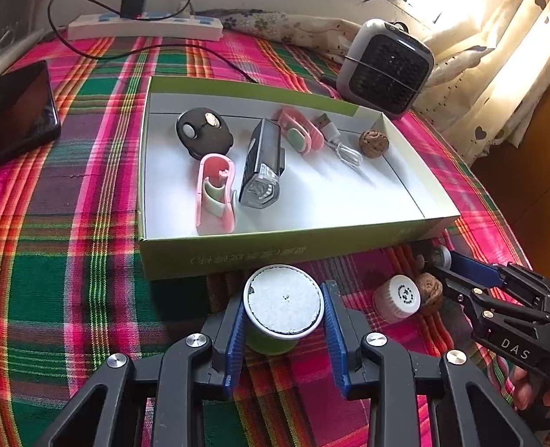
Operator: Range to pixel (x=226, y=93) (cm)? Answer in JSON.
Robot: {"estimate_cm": 19.7}
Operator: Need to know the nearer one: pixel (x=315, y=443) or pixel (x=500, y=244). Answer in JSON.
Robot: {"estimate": "pixel (x=315, y=443)"}
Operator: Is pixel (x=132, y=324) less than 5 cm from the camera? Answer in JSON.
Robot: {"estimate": false}
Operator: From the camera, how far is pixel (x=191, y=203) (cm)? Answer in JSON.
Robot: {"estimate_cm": 15.3}
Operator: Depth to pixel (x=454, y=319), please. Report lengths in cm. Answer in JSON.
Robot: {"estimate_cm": 17.0}
